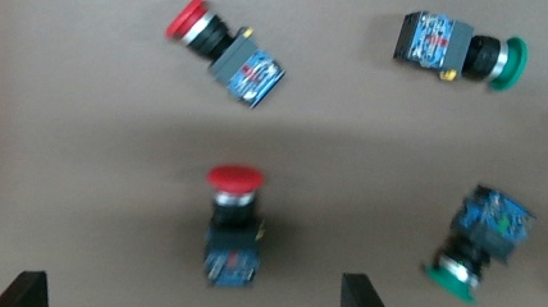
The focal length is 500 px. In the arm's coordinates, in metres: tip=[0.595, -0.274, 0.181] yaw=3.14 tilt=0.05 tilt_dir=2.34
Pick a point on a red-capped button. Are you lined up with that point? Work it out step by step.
Red-capped button: pixel (232, 179)
Going straight down, the gripper lands at: (204, 151)
Error right in the image ≈ 0.018 m
Error up in the image ≈ -0.014 m
Image right, in the arm's axes = (cos(yaw), sin(yaw)) = (cos(3.14), sin(3.14)) = (-1.000, 0.002)
Image up, in the arm's axes = (-sin(yaw), cos(yaw)) = (-0.002, -1.000)
Move = error right × image right + error up × image up = 0.018 × (-1.000, 0.002) + (-0.014) × (-0.002, -1.000) = (-0.018, 0.014) m
Target = tip + move = (0.595, -0.274) + (-0.018, 0.014) = (0.577, -0.260) m
Distance to move = √((-0.018)² + 0.014²) = 0.023 m
Lined up (within 0.02 m)? 0.023 ≥ 0.02, so no
